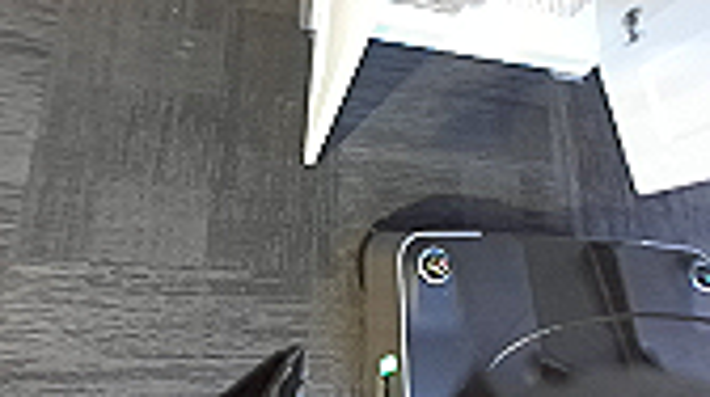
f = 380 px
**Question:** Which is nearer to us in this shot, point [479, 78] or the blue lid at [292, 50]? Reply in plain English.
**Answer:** I can't answer that: there isn't a blue lid in the photo.

